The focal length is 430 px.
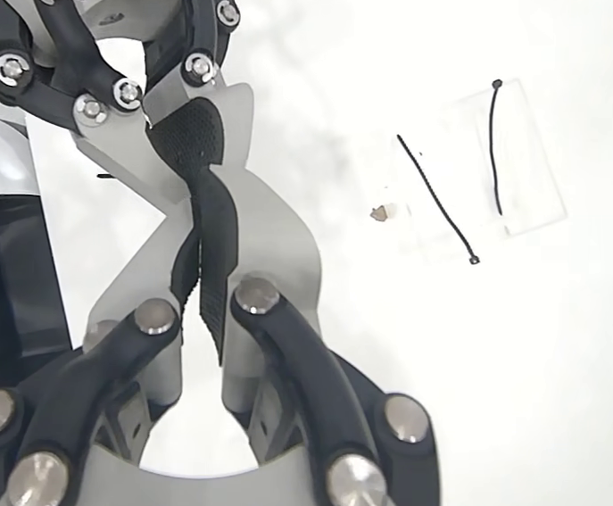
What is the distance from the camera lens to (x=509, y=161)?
0.325 m

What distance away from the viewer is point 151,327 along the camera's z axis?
8.2cm

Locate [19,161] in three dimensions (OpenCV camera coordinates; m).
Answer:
(-0.385, -0.114, 0.511)

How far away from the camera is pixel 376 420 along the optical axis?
3.04 inches

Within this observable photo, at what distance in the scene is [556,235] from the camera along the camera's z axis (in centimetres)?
33.9

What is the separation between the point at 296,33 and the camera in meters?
0.288

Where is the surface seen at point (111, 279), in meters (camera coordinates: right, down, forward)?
(-0.142, 0.022, 0.306)

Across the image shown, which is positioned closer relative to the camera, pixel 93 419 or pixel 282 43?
pixel 93 419

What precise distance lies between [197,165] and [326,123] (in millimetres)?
181

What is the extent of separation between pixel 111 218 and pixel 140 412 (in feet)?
0.801

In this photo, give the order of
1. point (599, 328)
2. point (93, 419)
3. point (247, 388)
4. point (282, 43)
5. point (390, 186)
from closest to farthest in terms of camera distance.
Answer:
1. point (93, 419)
2. point (247, 388)
3. point (282, 43)
4. point (390, 186)
5. point (599, 328)

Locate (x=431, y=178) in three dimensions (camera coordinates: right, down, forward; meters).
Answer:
(0.087, -0.052, 0.321)

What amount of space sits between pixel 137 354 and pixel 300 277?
3.6 centimetres

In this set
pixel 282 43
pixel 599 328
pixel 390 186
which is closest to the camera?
pixel 282 43

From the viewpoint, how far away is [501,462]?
1.197ft

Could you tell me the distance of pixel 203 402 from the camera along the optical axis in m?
0.331

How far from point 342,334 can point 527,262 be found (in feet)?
0.459

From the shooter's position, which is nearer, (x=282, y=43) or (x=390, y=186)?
(x=282, y=43)

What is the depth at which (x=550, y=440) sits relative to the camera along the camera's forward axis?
1.201 ft

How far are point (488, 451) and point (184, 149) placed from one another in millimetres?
327

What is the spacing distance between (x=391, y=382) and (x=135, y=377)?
0.287 m

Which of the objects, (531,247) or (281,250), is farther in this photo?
(531,247)

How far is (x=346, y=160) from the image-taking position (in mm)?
311
